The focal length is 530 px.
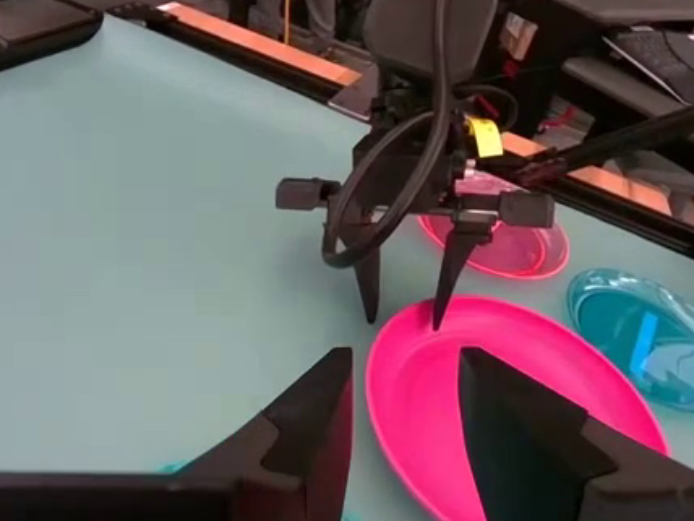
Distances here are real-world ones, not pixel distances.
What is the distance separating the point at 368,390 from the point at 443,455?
0.197ft

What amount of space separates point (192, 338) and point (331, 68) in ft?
1.517

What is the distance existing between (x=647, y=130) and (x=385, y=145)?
334 mm

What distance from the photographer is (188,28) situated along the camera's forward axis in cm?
66.2

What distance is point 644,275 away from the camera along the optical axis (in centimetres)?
51.0

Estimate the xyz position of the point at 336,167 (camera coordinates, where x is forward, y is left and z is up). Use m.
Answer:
(0.529, 0.010, 0.092)

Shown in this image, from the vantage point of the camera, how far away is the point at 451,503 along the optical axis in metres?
0.281

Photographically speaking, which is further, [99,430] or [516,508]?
[99,430]

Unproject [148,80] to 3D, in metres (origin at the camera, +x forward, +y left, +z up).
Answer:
(0.565, 0.211, 0.191)

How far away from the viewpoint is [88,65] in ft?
1.829

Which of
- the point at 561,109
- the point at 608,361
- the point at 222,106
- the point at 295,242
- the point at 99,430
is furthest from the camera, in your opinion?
the point at 561,109

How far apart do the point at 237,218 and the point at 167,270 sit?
0.081m

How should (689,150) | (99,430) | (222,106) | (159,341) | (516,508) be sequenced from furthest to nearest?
(689,150) → (222,106) → (159,341) → (99,430) → (516,508)

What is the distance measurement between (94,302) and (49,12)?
115.26 inches

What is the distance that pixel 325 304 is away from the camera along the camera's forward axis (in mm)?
385

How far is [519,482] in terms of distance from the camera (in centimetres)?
7.4

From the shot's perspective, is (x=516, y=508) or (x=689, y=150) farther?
(x=689, y=150)

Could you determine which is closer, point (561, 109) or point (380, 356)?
point (380, 356)

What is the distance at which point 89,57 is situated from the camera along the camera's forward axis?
573 mm

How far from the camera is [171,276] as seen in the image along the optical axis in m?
0.368

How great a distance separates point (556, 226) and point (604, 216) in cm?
9.1

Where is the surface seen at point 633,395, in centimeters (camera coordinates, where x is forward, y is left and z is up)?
(35.2, -19.6, -9.2)

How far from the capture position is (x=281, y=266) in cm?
40.2
